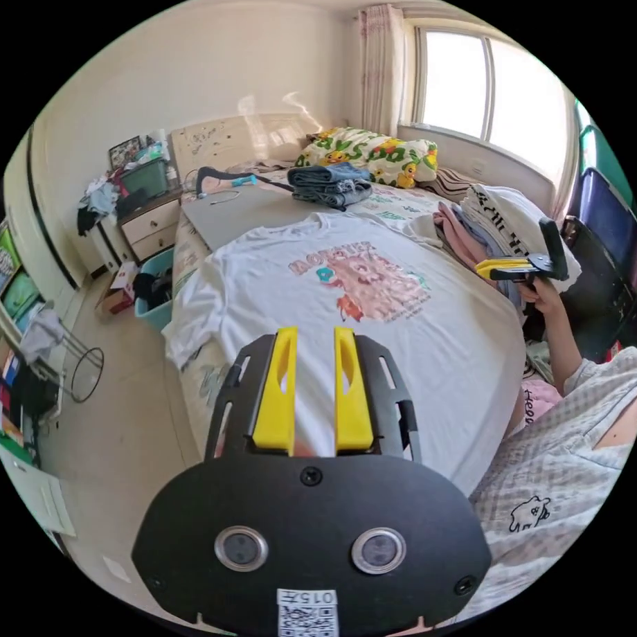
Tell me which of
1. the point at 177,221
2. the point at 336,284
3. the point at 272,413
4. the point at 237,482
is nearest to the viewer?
the point at 237,482

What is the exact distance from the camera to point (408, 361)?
0.796ft

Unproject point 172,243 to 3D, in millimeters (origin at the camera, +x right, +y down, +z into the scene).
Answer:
(-1176, -615, 1235)

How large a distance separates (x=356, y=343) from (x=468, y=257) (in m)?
0.560

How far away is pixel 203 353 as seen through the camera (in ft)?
0.842

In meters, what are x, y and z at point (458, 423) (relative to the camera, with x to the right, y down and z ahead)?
(0.175, 0.128, 0.182)

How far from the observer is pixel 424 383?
0.221 meters

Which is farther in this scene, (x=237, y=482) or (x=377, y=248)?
(x=377, y=248)

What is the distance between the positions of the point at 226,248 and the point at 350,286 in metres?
0.315

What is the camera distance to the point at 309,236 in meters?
0.470

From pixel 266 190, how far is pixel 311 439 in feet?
3.700

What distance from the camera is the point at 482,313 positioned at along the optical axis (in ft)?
1.005

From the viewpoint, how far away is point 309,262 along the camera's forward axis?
0.390 metres

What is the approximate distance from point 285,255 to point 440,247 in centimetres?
44.7

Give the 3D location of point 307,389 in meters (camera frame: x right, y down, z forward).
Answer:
(-0.012, 0.081, 0.214)

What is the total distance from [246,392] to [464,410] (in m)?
0.265

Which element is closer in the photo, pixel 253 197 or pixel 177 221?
pixel 253 197

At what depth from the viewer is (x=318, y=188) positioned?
0.634m

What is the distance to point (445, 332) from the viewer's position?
0.275 m

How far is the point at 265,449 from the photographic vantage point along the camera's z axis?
0.191ft

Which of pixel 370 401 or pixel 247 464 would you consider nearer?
pixel 247 464

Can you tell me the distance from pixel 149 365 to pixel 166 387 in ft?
0.601

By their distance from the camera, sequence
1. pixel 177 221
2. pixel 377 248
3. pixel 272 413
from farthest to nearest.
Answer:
pixel 177 221 → pixel 377 248 → pixel 272 413
